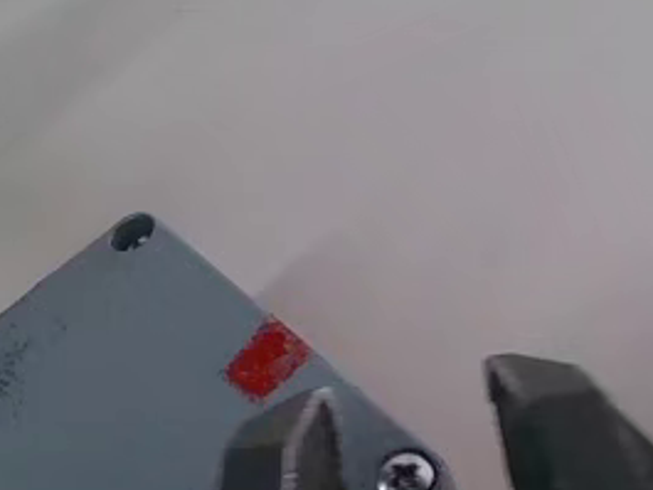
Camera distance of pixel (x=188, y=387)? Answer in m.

Roughly 0.13 metres.

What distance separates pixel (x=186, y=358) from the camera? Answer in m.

Roughly 0.14 metres.

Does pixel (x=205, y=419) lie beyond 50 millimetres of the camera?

Yes.

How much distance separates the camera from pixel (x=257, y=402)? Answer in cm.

Roughly 12 centimetres.

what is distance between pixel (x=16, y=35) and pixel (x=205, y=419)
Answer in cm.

Roughly 22 centimetres.

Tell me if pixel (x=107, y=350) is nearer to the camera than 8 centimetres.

No.

